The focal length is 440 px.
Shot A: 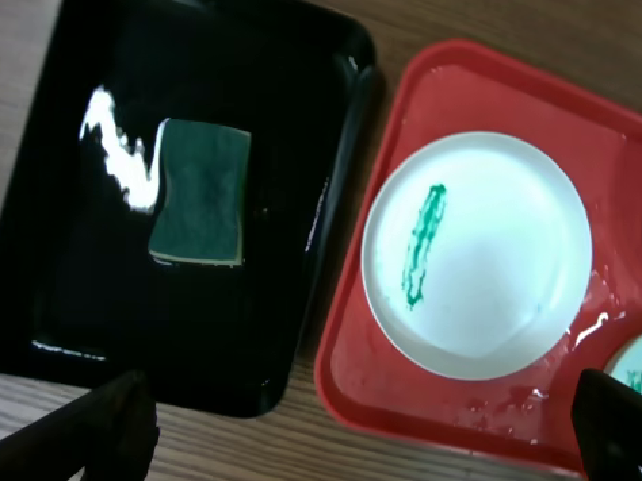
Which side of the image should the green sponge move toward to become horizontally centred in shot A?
right
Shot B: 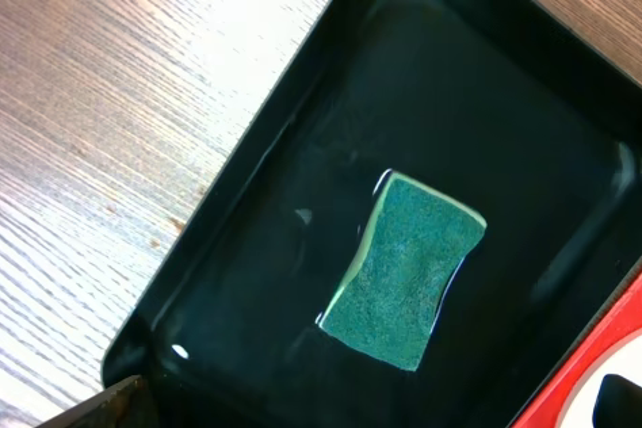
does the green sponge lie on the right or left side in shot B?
right
